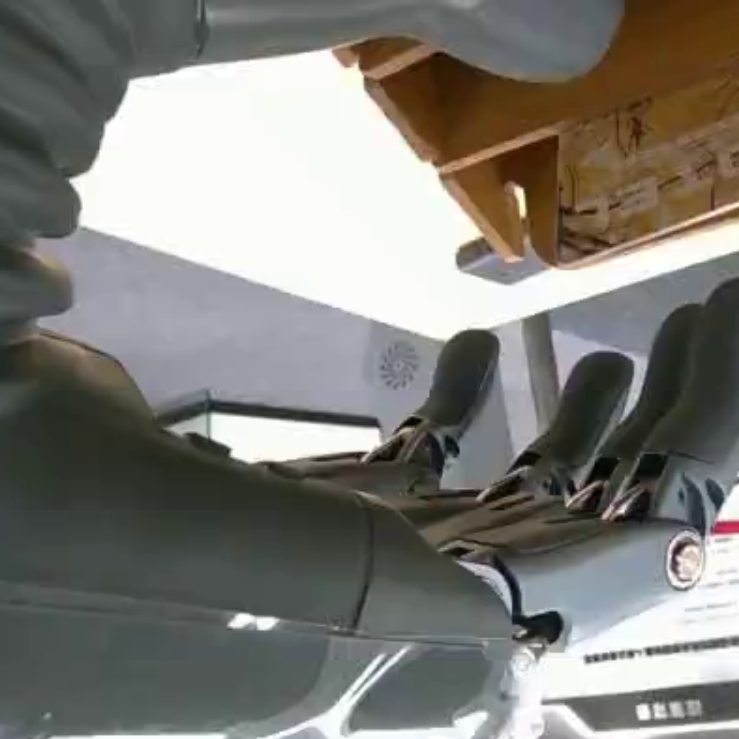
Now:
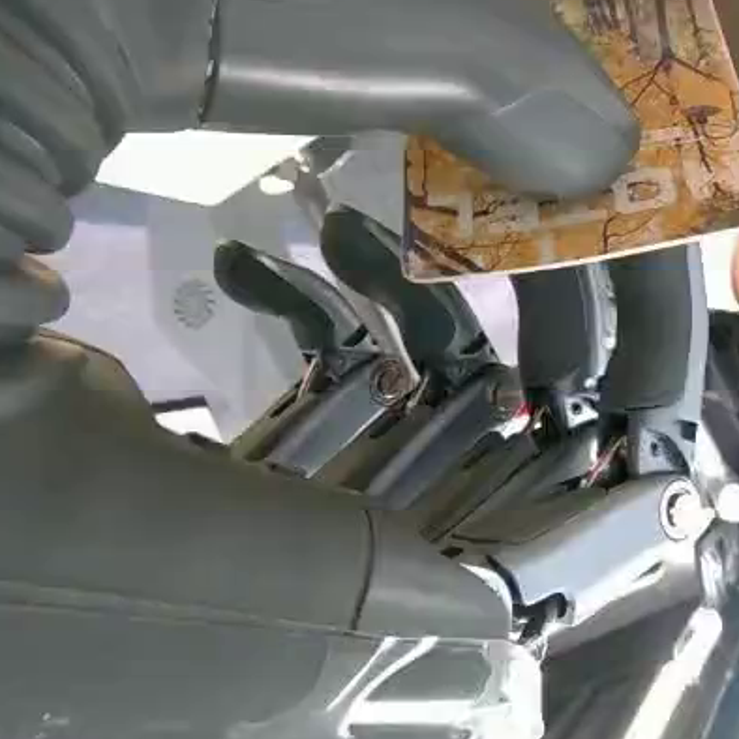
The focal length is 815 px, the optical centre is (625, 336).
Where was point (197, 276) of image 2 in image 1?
[408, 339]
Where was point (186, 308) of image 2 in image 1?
[391, 367]
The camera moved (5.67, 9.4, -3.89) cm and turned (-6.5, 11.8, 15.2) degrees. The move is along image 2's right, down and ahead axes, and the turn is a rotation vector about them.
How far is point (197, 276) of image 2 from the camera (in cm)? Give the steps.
Match in image 1: (408, 339)
Lens distortion: small
With the camera's turn undone = (408, 339) rotated by (6.5, -11.8, -15.2) degrees = (213, 329)
Parallax in y = 329 - 276 = 53 px
Pixels from centre = 329 - 336 = -7 px
Depth = (focal length · move down - pixels from centre · move ahead) / parallax = (815 · 9.4 - (-7) · (-3.89)) / 53 = (7661 - 27.23) / 53 = 7633.77 / 53 = 144.0 cm
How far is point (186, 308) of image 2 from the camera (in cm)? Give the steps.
Match in image 1: (391, 367)
Lens distortion: small
With the camera's turn undone = (391, 367) rotated by (6.5, -11.8, -15.2) degrees = (203, 363)
Parallax in y = 363 - 308 = 55 px
Pixels from centre = 363 - 336 = 27 px
Depth = (focal length · move down - pixels from centre · move ahead) / parallax = (815 · 9.4 - 27 · (-3.89)) / 55 = (7661 - (-105.03)) / 55 = 7766.03 / 55 = 141.2 cm
